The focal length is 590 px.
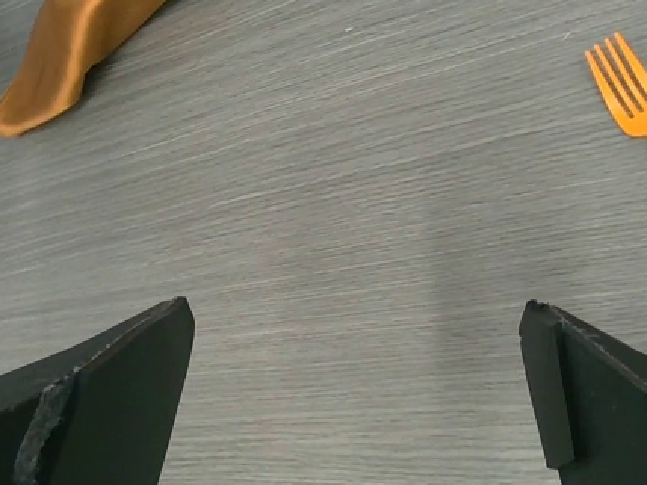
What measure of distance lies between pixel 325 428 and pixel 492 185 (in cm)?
15.5

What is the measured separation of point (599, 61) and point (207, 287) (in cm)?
25.2

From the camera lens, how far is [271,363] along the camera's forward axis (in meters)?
0.340

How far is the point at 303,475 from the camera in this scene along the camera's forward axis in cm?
32.0

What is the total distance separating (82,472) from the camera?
3.85 inches

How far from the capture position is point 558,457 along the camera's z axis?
0.123 m

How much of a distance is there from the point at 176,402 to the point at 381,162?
0.691ft

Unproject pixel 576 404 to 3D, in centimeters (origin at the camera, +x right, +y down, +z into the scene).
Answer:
(5.0, 3.2, 11.3)

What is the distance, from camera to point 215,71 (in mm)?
394

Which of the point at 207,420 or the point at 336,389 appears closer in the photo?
the point at 336,389

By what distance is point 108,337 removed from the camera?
119 mm

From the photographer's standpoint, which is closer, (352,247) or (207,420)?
(352,247)

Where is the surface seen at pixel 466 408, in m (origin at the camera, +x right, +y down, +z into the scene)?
(0.070, 0.081, 0.283)

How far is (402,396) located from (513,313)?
0.231ft

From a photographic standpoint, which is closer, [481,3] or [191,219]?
[481,3]

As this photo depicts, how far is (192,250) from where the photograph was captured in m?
0.381

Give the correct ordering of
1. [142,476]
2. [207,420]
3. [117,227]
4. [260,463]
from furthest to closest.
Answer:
[117,227] > [207,420] > [260,463] > [142,476]

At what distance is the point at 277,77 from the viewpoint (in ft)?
1.207

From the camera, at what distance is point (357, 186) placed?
1.082 feet

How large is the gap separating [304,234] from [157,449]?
21.8 centimetres

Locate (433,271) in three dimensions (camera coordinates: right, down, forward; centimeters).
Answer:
(5.7, 1.5, 30.1)

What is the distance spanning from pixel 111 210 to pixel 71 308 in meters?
0.075

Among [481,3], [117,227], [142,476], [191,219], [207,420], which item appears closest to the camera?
[142,476]
